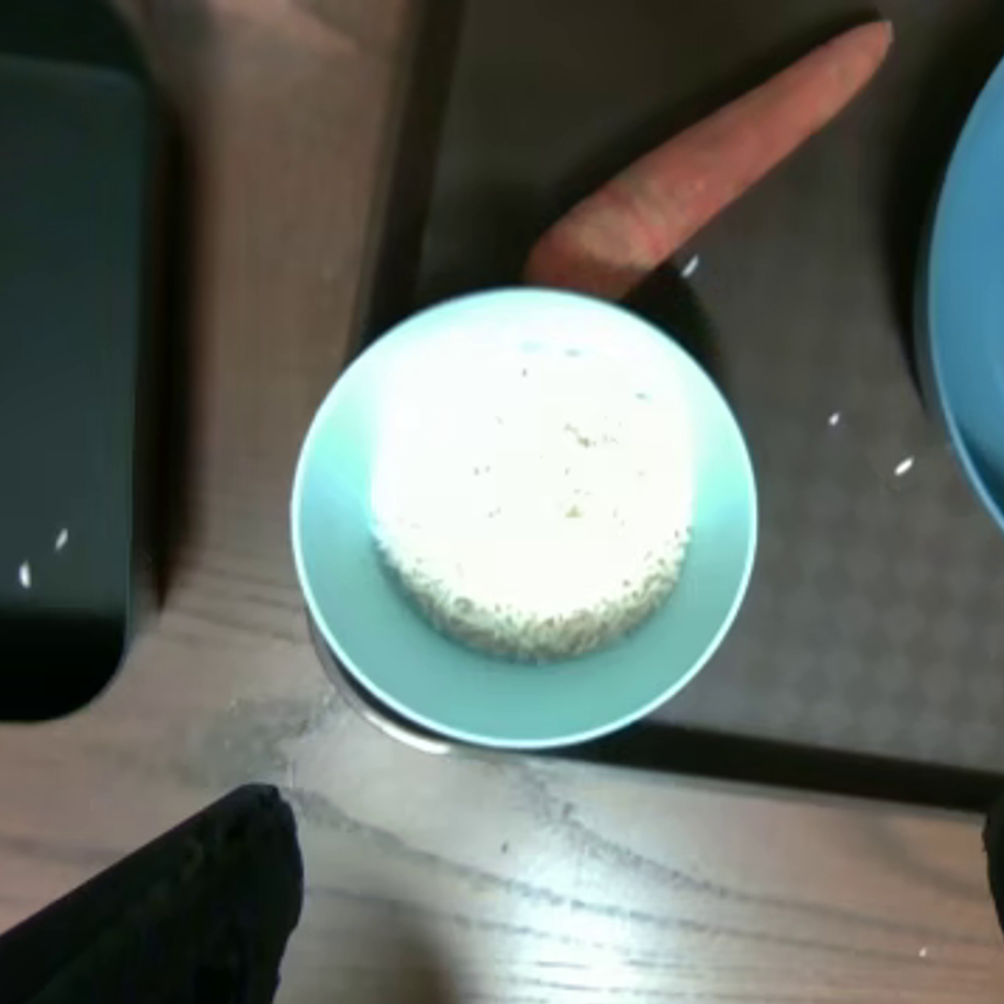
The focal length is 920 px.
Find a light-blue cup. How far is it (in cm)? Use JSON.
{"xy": [490, 701], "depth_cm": 25.7}
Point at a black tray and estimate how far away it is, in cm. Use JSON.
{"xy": [915, 684], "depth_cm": 30.6}
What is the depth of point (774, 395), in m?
0.288
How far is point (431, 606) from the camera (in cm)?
27.4
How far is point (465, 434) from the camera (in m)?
0.267
